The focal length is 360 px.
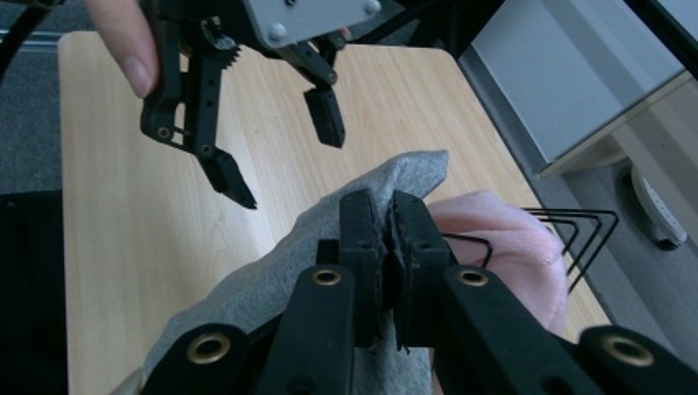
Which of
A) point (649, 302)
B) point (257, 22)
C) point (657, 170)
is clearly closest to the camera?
point (257, 22)

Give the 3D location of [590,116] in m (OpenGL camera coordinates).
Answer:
(0.898, 0.302, -1.317)

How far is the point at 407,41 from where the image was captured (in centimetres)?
172.2

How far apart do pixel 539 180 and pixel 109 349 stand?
63.09 inches

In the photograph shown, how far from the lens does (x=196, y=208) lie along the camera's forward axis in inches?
14.62

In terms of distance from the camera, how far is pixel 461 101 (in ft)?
2.004

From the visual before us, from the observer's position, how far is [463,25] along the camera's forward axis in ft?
4.775

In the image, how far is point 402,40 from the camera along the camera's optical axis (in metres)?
1.726

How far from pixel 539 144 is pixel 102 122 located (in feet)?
5.158

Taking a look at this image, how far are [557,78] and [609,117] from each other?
0.256 m

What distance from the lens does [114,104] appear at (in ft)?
1.299

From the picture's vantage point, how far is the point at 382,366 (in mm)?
92

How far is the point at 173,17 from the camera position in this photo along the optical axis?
159 millimetres

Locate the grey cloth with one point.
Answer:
(272, 272)

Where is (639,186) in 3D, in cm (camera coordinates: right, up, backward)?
(130.9, 4.7, -159.5)

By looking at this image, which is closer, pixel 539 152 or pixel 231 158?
pixel 231 158

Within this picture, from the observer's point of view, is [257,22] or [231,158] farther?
[231,158]

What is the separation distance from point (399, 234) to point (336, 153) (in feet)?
1.263
